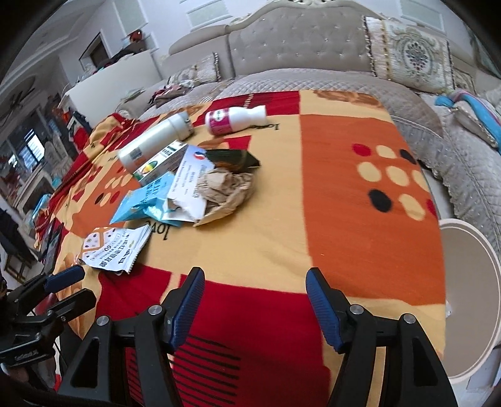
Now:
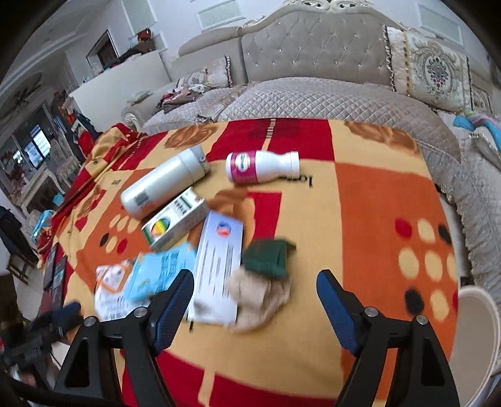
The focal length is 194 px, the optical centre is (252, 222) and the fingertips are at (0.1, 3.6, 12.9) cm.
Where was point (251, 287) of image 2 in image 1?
[215, 175]
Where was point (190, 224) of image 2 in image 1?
[174, 164]
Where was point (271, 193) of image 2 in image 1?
[242, 136]
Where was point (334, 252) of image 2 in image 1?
[295, 165]
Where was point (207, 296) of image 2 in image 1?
[179, 195]
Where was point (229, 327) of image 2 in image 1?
[198, 222]
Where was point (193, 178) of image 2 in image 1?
[179, 135]
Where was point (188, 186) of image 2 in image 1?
[174, 139]
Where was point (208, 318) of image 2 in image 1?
[180, 218]
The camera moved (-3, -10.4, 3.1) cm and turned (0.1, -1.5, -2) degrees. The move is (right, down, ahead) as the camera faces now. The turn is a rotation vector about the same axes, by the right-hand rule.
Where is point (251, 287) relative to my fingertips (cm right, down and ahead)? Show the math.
Same point in image 1: (215, 175)
Lens distortion: small
Without the rotation = (215, 175) rotated by (-0.1, 1.5, 2) degrees = (222, 174)
Parallax in y = 174 - 287 = -113 px
Pixels from centre = 174 - 222 = -48 px
Depth = (focal length · move down - pixels from centre · move ahead) / parallax = (194 · (-10.4) - (-48) · 3.1) / (-113) = (-2017.6 - (-148.8)) / (-113) = -1868.8 / (-113) = 16.5 cm
Right of the camera ≈ 0.0 cm
Down from the camera ≈ 5.8 cm
Offset = (right, down, depth) - fingertips = (0.0, 5.8, 16.5) - (0.1, 3.6, 12.9) = (-0.1, 2.2, 3.6) cm
Would closing now pinch that exact spot? no
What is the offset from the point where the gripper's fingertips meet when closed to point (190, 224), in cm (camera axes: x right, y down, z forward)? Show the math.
Same point in image 1: (174, 164)
Lens distortion: too large to triangulate
Estimated depth ≈ 26.9 cm
Right of the camera ≈ -8.9 cm
Down from the camera ≈ 0.3 cm
Offset = (right, down, depth) - fingertips = (-8.9, 0.3, 26.9) - (0.1, 3.6, 12.9) = (-9.0, -3.3, 14.0) cm
Would closing now pinch that exact spot? no
